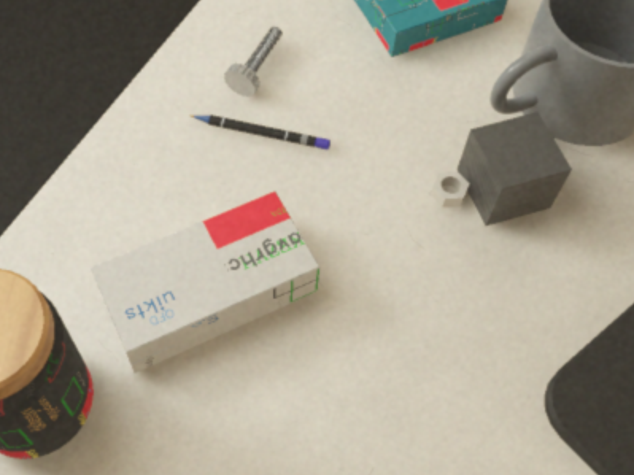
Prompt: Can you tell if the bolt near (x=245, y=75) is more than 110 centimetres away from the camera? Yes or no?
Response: No.

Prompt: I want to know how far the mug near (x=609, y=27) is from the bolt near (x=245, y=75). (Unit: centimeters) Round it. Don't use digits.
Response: Twenty-five centimetres.

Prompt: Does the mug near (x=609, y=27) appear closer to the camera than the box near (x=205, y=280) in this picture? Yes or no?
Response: No.

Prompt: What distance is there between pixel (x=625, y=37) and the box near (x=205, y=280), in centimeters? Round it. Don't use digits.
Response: Thirty-three centimetres.

